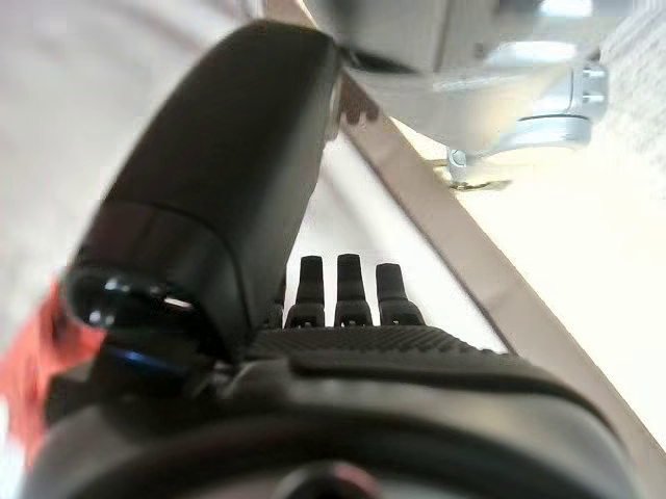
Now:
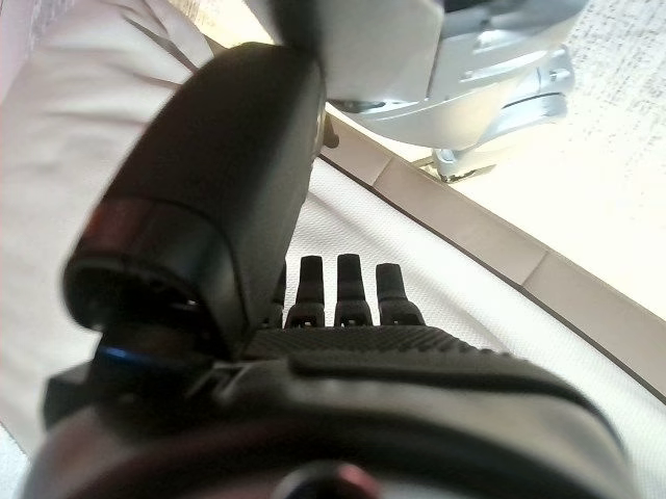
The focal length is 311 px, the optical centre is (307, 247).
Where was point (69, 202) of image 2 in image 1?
[54, 80]
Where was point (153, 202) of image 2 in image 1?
on the gripper
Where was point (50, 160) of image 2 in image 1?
[46, 31]
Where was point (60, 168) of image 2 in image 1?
[54, 43]
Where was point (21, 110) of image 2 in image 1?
out of view
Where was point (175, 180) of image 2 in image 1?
on the gripper
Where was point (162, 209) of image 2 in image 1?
on the gripper
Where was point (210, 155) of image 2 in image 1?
on the gripper
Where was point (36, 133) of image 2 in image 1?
out of view
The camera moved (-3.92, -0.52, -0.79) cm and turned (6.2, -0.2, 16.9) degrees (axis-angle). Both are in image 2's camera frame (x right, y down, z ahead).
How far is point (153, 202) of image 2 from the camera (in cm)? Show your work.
In image 1: it moves with the camera, so can't triangulate
Depth ≈ 5.1 cm
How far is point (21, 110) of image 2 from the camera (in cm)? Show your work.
In image 1: out of view, so can't triangulate
Depth ≈ 43.3 cm
